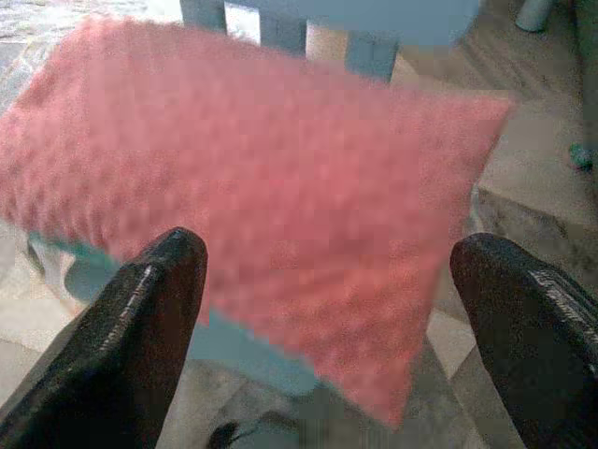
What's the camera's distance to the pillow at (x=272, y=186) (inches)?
Around 9.4 inches.

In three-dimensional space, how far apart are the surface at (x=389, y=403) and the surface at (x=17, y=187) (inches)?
Around 12.2 inches.

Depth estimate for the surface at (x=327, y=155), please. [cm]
Around 24.7 centimetres.

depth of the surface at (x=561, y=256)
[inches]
Around 30.2 inches.

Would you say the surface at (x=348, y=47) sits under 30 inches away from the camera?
Yes.

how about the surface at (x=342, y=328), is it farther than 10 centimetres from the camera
Yes.

